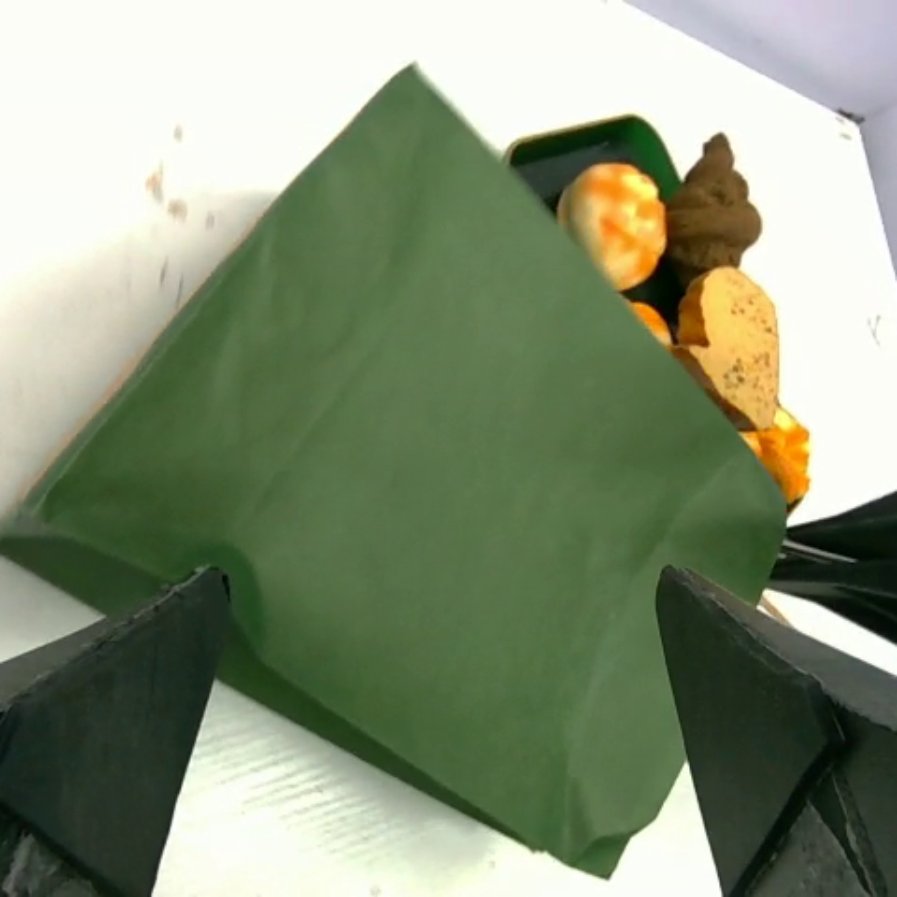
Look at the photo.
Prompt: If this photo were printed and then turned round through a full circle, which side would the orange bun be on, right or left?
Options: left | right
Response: right

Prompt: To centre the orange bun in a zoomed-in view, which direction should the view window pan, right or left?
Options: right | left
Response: right

